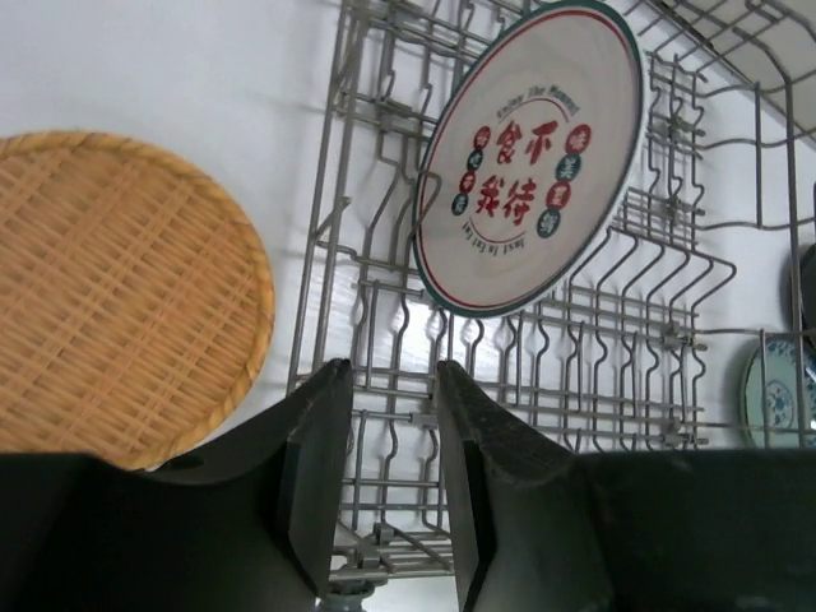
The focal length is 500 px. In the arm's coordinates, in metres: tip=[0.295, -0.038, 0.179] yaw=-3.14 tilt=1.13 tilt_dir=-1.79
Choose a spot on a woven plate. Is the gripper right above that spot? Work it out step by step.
Woven plate: at (137, 293)
Spot straight below the gripper: (285, 389)
Offset right in the picture ≈ -0.083 m
Offset up in the picture ≈ 0.049 m
Picture right, in the arm's axes = (cos(yaw), sin(yaw)) = (cos(-3.14), sin(-3.14)) = (-1.000, -0.002)
Picture up, in the arm's axes = (-sin(yaw), cos(yaw)) = (0.002, -1.000)
Move = offset right * picture right + offset up * picture up = -0.083 * (-1.000, -0.002) + 0.049 * (0.002, -1.000) = (0.083, -0.049) m
Goal = tip + move = (0.295, -0.038) + (0.083, -0.049) = (0.378, -0.087) m
Length of the move = sqrt(0.083^2 + (-0.049)^2) = 0.096 m
Lined up (within 0.02 m)? 0.096 >= 0.02, so no
